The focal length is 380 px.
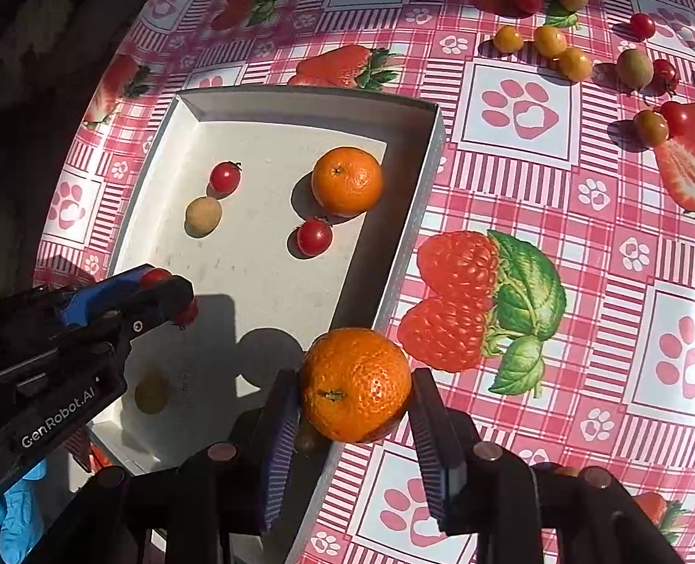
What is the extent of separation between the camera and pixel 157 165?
0.869 ft

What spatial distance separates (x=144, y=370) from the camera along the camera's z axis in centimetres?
26.8

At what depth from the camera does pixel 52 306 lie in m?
0.147

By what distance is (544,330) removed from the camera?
17.9cm

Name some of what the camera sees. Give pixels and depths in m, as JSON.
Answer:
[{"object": "mandarin", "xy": [356, 385], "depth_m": 0.106}, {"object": "pink strawberry tablecloth", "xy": [522, 111], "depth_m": 0.197}]

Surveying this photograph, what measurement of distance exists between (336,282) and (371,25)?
0.200 m

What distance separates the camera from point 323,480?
18.9cm

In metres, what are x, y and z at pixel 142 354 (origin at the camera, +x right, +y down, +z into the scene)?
(-0.165, 0.059, 0.270)

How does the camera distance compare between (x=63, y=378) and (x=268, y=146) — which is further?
(x=268, y=146)

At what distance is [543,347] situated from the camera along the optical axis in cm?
17.8

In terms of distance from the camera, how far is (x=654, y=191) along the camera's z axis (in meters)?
0.163

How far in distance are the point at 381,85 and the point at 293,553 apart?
1.000 ft

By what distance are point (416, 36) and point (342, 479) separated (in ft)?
0.988

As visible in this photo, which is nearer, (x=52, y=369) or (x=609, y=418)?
(x=52, y=369)

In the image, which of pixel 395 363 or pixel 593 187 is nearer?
pixel 395 363

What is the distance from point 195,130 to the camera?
0.285 meters

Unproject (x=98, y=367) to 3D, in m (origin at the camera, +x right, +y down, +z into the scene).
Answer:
(-0.084, 0.029, 0.106)

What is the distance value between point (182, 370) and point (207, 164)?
0.158 meters
